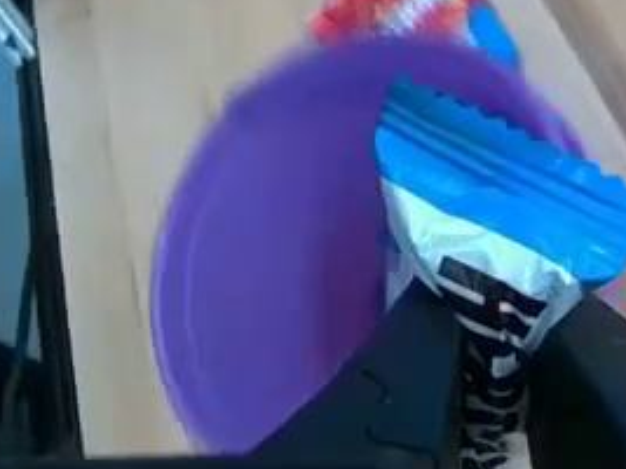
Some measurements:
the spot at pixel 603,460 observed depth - 67 mm
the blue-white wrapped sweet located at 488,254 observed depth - 86 mm
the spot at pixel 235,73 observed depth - 443 mm
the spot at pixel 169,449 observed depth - 390 mm
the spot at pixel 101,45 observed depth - 519 mm
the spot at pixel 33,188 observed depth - 510 mm
